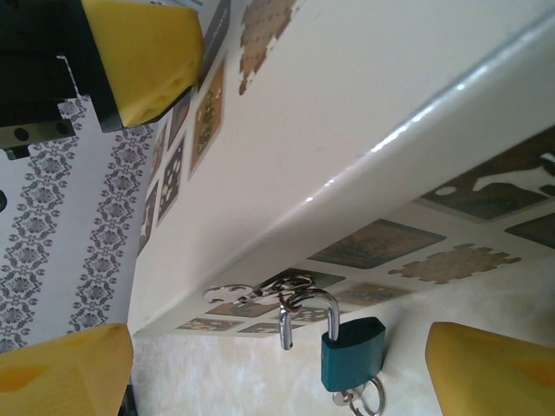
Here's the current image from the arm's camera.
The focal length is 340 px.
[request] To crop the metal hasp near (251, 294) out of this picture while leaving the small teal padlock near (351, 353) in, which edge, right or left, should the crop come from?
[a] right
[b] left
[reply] b
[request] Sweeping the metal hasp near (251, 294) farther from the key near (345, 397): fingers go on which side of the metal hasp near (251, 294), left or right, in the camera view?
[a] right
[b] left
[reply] a
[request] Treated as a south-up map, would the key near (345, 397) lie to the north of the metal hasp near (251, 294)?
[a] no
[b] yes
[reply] b
